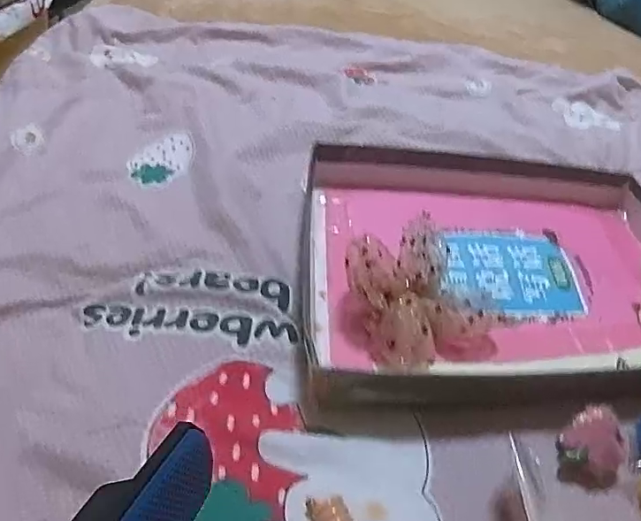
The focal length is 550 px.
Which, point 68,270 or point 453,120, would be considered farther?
point 453,120

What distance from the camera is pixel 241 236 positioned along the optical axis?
1.248 feet

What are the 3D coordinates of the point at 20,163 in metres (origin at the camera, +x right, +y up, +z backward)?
(-0.273, 0.087, -0.432)

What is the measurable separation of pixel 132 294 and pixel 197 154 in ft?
0.514

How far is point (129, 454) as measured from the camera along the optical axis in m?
0.261

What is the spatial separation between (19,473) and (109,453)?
2.17 inches

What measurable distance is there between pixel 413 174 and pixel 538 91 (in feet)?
0.976

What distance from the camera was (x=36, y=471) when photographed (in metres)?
0.247

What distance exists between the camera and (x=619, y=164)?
0.509 meters

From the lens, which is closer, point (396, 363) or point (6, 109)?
point (396, 363)

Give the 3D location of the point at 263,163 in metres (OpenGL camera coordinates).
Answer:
(-0.050, 0.082, -0.459)

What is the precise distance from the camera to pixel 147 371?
305mm

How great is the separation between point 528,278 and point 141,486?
349mm

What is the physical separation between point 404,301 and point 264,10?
706mm

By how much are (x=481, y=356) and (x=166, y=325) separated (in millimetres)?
198

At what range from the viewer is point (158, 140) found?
47.7cm

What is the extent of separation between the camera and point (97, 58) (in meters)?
0.614

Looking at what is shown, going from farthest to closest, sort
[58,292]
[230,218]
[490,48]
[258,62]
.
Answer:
[490,48]
[258,62]
[230,218]
[58,292]

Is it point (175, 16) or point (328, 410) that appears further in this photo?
point (175, 16)

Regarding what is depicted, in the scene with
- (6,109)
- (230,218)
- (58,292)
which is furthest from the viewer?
(6,109)

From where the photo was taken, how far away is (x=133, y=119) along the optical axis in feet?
1.653

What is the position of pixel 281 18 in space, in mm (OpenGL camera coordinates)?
(-76, 390, -823)

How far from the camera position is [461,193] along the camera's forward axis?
1.509 feet
